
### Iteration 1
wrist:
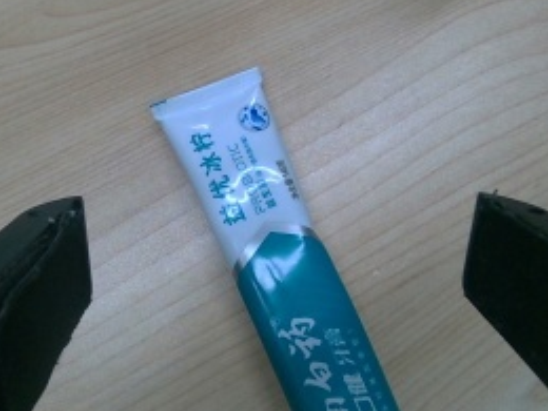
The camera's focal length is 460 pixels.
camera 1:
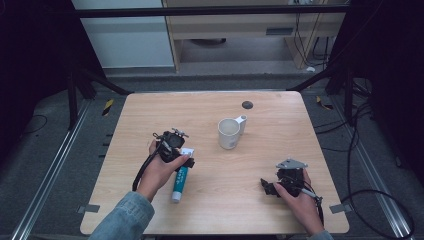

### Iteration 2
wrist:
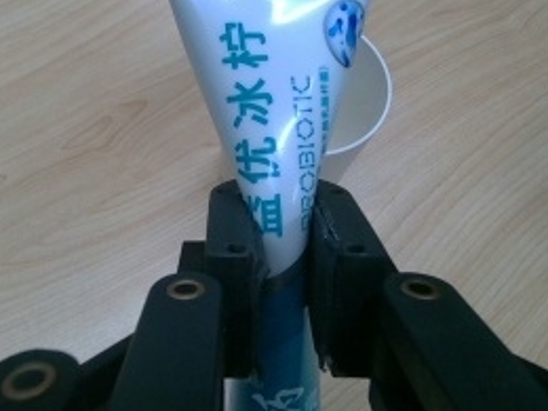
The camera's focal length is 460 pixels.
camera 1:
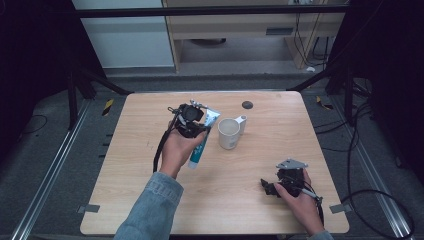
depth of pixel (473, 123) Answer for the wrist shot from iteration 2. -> approximately 12.8 inches

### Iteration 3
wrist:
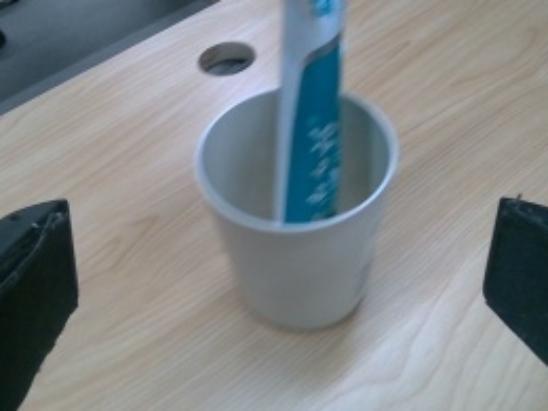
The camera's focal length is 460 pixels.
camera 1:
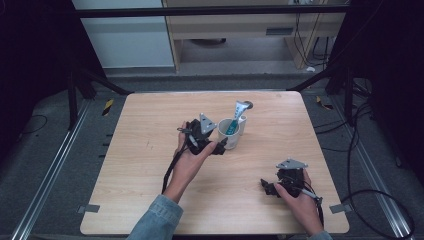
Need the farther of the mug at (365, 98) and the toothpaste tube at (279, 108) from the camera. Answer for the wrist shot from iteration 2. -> the mug
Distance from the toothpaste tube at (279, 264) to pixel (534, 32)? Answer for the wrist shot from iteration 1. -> approximately 5.6 inches
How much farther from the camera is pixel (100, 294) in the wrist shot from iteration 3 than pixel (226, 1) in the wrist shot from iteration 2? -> 7.2 inches
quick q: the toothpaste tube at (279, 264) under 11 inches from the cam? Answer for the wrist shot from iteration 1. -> yes
